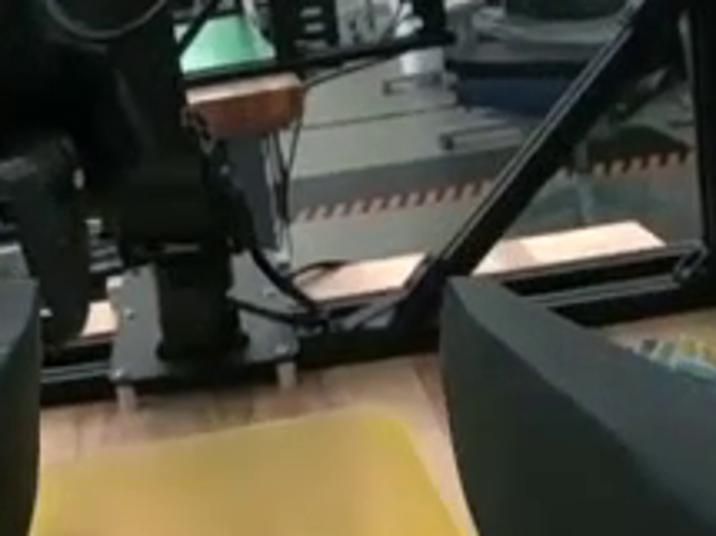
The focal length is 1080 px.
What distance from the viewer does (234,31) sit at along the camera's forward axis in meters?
2.102

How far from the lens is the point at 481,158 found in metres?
3.793

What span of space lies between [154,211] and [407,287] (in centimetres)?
18.6

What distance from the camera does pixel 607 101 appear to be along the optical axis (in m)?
0.730

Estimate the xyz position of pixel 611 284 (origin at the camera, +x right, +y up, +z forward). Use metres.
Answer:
(0.169, -0.009, 0.793)

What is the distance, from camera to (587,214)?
3.099m

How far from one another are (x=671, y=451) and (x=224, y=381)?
669 millimetres

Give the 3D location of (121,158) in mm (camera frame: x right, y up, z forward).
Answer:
(-102, 47, 456)

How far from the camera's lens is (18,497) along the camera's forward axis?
91 mm

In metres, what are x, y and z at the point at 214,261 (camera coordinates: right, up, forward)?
(-0.098, 0.005, 0.728)

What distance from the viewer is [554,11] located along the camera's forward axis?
3.161m

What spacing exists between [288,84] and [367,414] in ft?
4.194

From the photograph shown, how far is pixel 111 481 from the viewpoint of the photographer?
0.543 meters

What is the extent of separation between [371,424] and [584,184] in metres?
2.847

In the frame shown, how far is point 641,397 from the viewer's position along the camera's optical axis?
8.4 centimetres

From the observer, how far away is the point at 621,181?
338.7 centimetres
